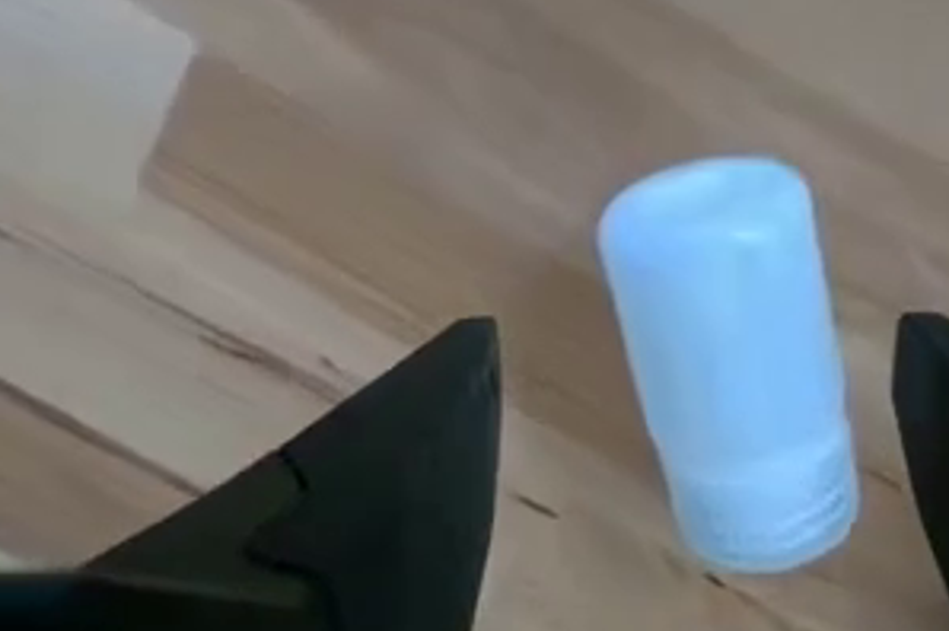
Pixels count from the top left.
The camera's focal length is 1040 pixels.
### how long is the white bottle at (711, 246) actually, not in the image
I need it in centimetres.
6.7 cm

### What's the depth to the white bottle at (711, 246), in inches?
6.1 in

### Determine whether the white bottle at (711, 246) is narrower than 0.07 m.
Yep

